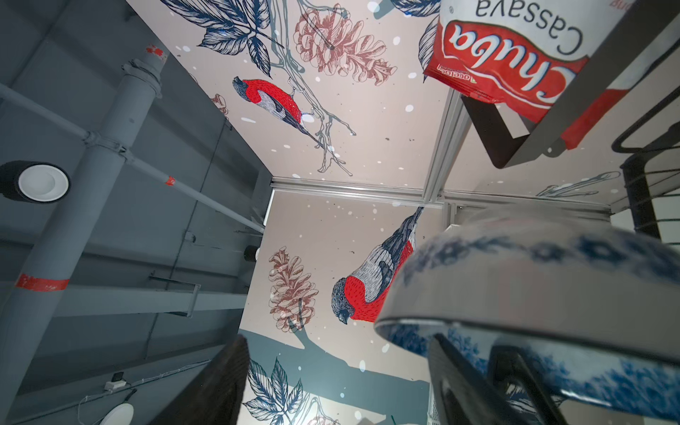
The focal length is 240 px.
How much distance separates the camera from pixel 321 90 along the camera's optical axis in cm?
46.8

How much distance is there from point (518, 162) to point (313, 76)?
35.3 centimetres

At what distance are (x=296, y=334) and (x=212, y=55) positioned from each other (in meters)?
0.674

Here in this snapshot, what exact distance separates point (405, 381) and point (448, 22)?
0.697m

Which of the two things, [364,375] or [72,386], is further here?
[72,386]

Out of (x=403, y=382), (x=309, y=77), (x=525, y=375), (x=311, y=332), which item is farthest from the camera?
(x=311, y=332)

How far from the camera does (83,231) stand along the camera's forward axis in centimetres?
125.9

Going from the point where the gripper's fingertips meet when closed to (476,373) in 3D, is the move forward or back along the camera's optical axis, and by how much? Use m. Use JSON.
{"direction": "back", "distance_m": 0.024}

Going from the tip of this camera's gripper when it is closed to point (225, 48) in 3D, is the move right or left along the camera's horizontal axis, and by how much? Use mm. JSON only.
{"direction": "left", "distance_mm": 202}

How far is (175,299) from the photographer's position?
211.6cm

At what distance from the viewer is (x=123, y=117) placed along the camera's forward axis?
1384 millimetres

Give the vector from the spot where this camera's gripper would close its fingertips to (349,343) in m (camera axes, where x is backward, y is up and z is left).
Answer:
(-0.572, -0.300, -0.032)

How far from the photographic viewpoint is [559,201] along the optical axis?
63.0 centimetres

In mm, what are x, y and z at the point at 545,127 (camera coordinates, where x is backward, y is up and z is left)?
(-214, 69, -186)

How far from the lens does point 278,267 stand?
2.548 feet

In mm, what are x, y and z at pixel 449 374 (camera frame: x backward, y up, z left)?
(-75, -49, -35)

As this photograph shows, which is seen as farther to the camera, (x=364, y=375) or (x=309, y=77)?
(x=364, y=375)

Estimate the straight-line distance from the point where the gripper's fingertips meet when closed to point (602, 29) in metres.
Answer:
0.241

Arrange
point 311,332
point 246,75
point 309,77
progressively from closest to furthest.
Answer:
point 309,77 → point 246,75 → point 311,332

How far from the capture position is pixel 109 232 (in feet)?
6.863

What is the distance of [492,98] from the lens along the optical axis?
26.8 centimetres

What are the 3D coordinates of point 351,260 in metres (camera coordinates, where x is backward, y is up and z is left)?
(-0.735, -0.146, -0.041)

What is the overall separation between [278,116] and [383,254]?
1.515ft

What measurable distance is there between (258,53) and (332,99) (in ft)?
0.496

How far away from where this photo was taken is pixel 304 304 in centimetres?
72.4

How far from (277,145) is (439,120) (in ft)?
1.399

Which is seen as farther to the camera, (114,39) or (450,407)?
(114,39)
